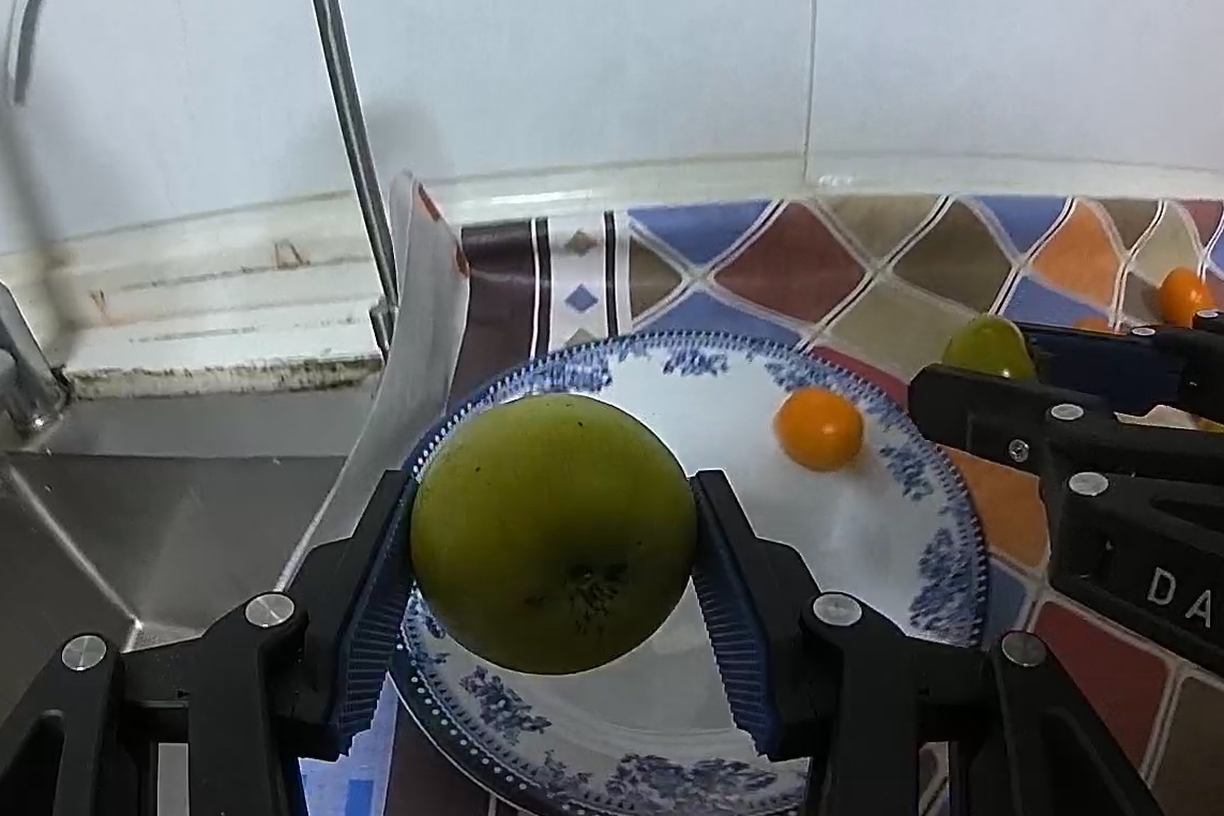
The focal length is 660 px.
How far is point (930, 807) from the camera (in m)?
0.130
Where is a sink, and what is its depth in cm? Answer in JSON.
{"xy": [25, 555], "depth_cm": 25.6}
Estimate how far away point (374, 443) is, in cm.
23.5
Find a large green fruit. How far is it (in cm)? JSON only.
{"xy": [555, 533], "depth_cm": 9.0}
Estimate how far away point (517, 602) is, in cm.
8.9
